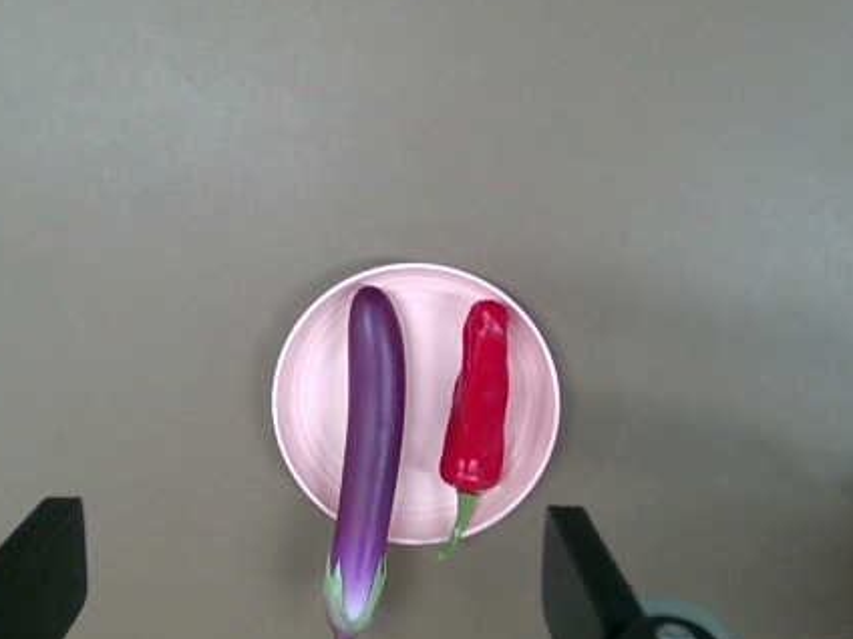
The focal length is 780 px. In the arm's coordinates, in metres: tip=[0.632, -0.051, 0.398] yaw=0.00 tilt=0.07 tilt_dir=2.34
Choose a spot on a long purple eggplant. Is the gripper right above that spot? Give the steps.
Long purple eggplant: pixel (379, 366)
Going straight down, the gripper lands at: (378, 330)
Offset right in the picture ≈ 0.000 m
Offset up in the picture ≈ -0.023 m
Picture right, in the arm's axes = (cos(yaw), sin(yaw)) = (cos(0.00), sin(0.00)) = (1.000, 0.000)
Picture up, in the arm's axes = (-sin(yaw), cos(yaw)) = (0.000, 1.000)
Move = offset right * picture right + offset up * picture up = 0.000 * (1.000, 0.000) + (-0.023) * (0.000, 1.000) = (0.000, -0.023) m
Goal = tip + move = (0.632, -0.051) + (0.000, -0.023) = (0.632, -0.074) m
Distance to move = sqrt(0.000^2 + (-0.023)^2) = 0.023 m
Lined up (within 0.02 m)? 0.023 >= 0.02, so no
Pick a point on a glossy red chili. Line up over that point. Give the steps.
Glossy red chili: pixel (471, 459)
Going straight down, the gripper lands at: (378, 330)
Offset right in the picture ≈ 0.061 m
Offset up in the picture ≈ -0.086 m
Picture right, in the arm's axes = (cos(yaw), sin(yaw)) = (cos(0.00), sin(0.00)) = (1.000, 0.000)
Picture up, in the arm's axes = (-sin(yaw), cos(yaw)) = (0.000, 1.000)
Move = offset right * picture right + offset up * picture up = 0.061 * (1.000, 0.000) + (-0.086) * (0.000, 1.000) = (0.061, -0.086) m
Goal = tip + move = (0.632, -0.051) + (0.061, -0.086) = (0.693, -0.137) m
Distance to move = sqrt(0.061^2 + (-0.086)^2) = 0.105 m
Lined up already (within 0.02 m)? 0.105 >= 0.02, so no
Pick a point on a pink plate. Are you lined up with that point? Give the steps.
Pink plate: pixel (431, 296)
Going straight down, the gripper lands at: (378, 330)
Offset right in the picture ≈ 0.037 m
Offset up in the picture ≈ 0.019 m
Picture right, in the arm's axes = (cos(yaw), sin(yaw)) = (cos(0.00), sin(0.00)) = (1.000, 0.000)
Picture up, in the arm's axes = (-sin(yaw), cos(yaw)) = (0.000, 1.000)
Move = offset right * picture right + offset up * picture up = 0.037 * (1.000, 0.000) + 0.019 * (0.000, 1.000) = (0.037, 0.019) m
Goal = tip + move = (0.632, -0.051) + (0.037, 0.019) = (0.669, -0.032) m
Distance to move = sqrt(0.037^2 + 0.019^2) = 0.042 m
Lined up (within 0.02 m)? 0.042 >= 0.02, so no
